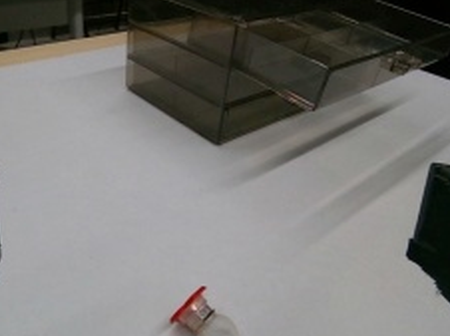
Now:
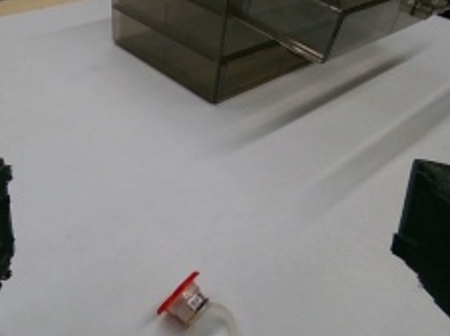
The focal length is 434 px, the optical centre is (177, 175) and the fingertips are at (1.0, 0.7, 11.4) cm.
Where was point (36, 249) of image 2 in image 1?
[52, 268]
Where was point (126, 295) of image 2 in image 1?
[140, 307]
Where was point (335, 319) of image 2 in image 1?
[329, 331]
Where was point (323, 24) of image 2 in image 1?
[313, 78]
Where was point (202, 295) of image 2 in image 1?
[209, 307]
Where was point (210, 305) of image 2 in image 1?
[215, 316]
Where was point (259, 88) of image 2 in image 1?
[258, 131]
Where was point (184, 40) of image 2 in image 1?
[191, 88]
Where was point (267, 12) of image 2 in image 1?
[265, 66]
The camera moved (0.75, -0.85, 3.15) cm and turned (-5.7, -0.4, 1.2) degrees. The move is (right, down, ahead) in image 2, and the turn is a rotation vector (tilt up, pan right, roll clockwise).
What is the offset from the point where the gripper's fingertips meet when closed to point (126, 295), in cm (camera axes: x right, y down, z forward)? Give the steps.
Match in image 1: (140, 307)
Lens distortion: small
Without the rotation = (140, 307) rotated by (5.7, 0.4, -1.2) degrees = (146, 262)
Disparity in y = 262 - 295 = -33 px
Pixels from centre = 262 - 175 = 87 px
Depth = (focal length * move down - pixels from centre * move ahead) / disparity = (434 * (-0.85) - 87 * 3.15) / (-33) = (-368.9 - 274.05) / (-33) = -642.95 / (-33) = 19.5 cm
Right of the camera = (x - centre x) * depth / focal length = (126 - 177) * 19.5 / 434 = -2.3 cm
Down from the camera = (y - centre y) * depth / focal length = (295 - 175) * 19.5 / 434 = 5.4 cm
Offset = (right, down, depth) - fingertips = (-2.3, 5.4, 19.5) - (1.0, 0.7, 11.4) = (-3.3, 4.7, 8.1) cm
Between the fingers? no
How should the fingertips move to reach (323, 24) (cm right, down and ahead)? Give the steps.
Match in image 1: (313, 78)
Lens distortion: small
Without the rotation = (313, 78) rotated by (5.7, 0.4, -1.2) degrees = (318, 28)
Disparity in x = 318 - 323 = -5 px, too small to triangulate
Depth by eye ~ 23.7 cm
Right of the camera = (x - centre x) * depth / focal length = (323 - 177) * 23.7 / 434 = 8.0 cm
Down from the camera = (y - centre y) * depth / focal length = (24 - 175) * 23.7 / 434 = -8.2 cm
Offset = (right, down, depth) - fingertips = (8.0, -8.2, 23.7) - (1.0, 0.7, 11.4) = (7.0, -8.9, 12.3) cm
Between the fingers? no
